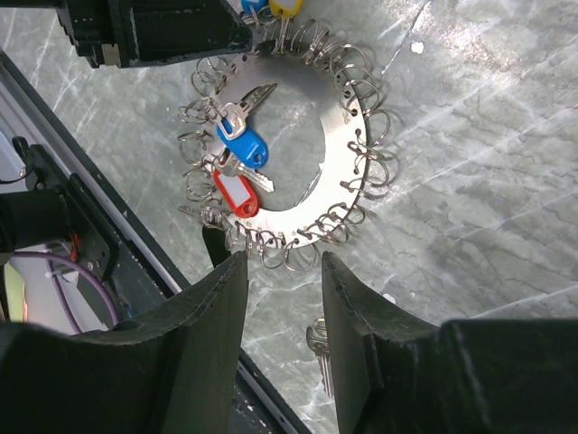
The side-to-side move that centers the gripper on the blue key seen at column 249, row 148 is 0.03 metres left.
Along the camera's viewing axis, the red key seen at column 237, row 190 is 0.26 metres out.
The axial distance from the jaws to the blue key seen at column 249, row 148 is 0.12 metres.
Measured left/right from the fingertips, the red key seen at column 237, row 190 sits 0.04 metres left.
